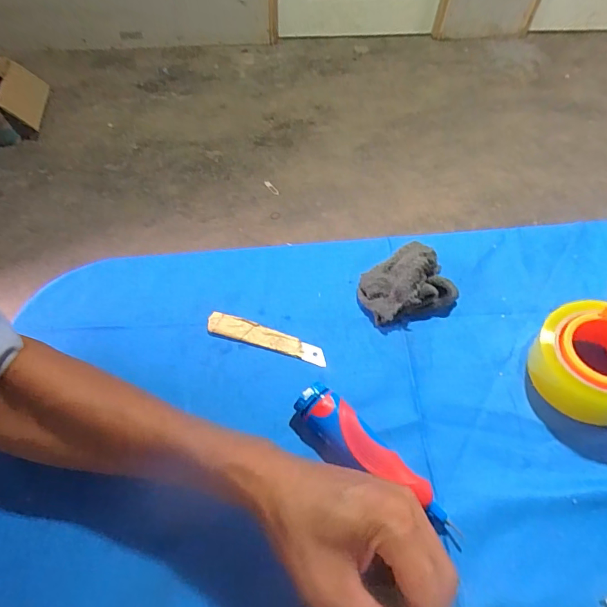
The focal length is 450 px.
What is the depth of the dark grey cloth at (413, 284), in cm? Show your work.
Edge pixels: (358, 302), (437, 255)
Real span ≈ 9.4 cm
Span in the image = sqrt((437 - 358)^2 + (302 - 255)^2) = 92 px
Depth = focal length * real span / span in the image = 450 * 9.4 / 92 = 46.0 cm
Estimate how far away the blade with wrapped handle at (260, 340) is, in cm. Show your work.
Edge pixels: (207, 320), (324, 355)
Real span ≈ 12.0 cm
Span in the image = sqrt((324 - 207)^2 + (355 - 320)^2) = 122 px
Depth = focal length * real span / span in the image = 450 * 12.0 / 122 = 44.3 cm
